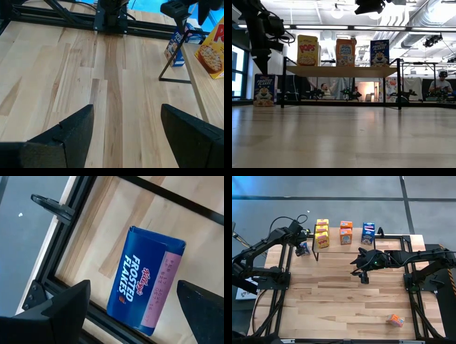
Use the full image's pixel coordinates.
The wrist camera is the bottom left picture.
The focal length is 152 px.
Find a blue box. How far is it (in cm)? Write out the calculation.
Location: (147, 285)
Edge pixels: (128, 325), (158, 233)
Span in the image = sqrt((158 - 128)**2 + (325 - 233)**2) = 97 px
Physical span ~ 6.7 cm
Distance from the camera = focal length * physical span / span in the image = 152 * 6.7 / 97 = 10.5 cm
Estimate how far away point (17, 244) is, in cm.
113.2
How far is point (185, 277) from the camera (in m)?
0.214
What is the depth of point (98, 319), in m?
0.239
